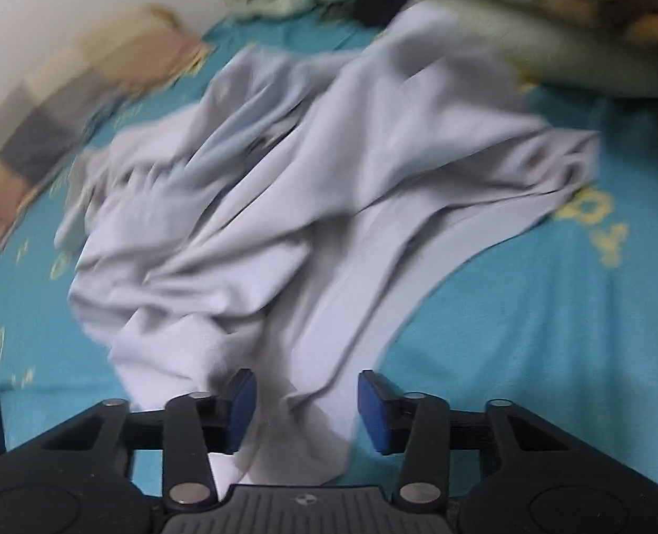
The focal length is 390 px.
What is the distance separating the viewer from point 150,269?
0.587 feet

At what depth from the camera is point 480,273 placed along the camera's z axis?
194mm

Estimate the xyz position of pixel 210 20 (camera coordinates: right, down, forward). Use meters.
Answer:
(-0.395, -0.866, 1.129)

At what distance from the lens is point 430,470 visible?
0.220ft

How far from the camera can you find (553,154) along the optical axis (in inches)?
8.01

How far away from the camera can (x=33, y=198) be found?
0.676 metres

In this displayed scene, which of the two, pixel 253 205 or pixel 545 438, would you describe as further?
pixel 253 205

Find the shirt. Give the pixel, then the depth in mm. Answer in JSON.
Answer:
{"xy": [328, 192], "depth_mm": 184}

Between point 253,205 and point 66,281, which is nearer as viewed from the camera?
point 253,205

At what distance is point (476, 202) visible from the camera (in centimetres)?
20.5

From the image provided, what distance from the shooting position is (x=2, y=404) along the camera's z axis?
0.312m

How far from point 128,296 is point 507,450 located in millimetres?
168

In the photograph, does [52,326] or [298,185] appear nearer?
[298,185]

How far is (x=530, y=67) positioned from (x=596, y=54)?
0.205ft

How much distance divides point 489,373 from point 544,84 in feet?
0.843

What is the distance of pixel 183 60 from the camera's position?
0.801 metres

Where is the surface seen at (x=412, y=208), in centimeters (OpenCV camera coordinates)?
(4.1, -2.9, 19.2)

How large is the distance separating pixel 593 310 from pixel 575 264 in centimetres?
2.8
